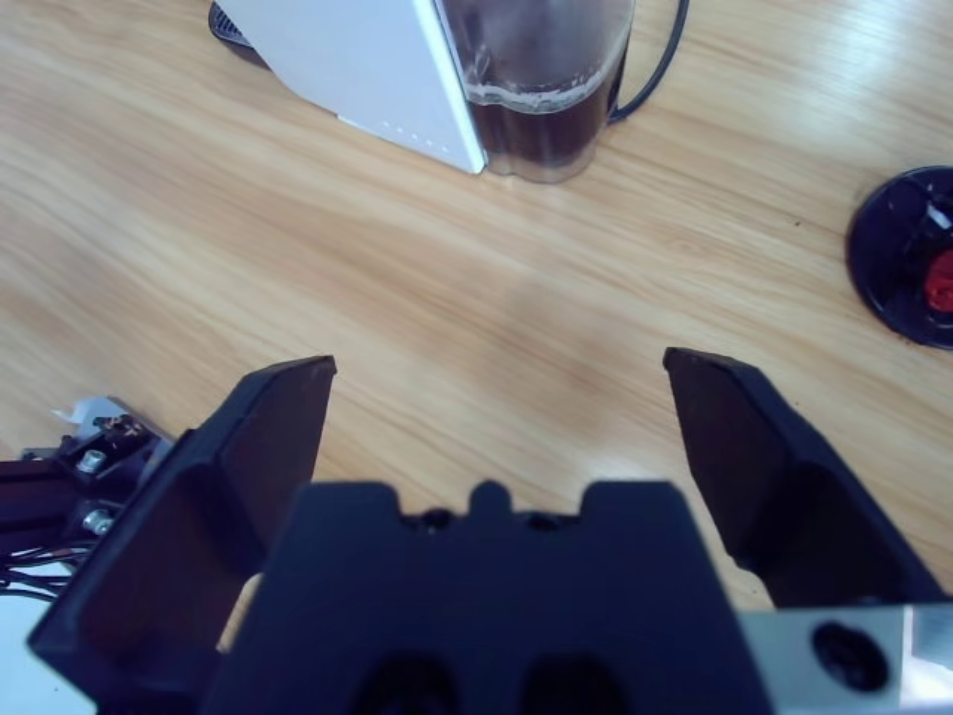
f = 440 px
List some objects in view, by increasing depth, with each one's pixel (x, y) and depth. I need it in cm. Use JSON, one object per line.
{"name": "white coffee machine", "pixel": [527, 88], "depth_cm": 21.7}
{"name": "round black plastic object", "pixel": [900, 250], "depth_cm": 24.8}

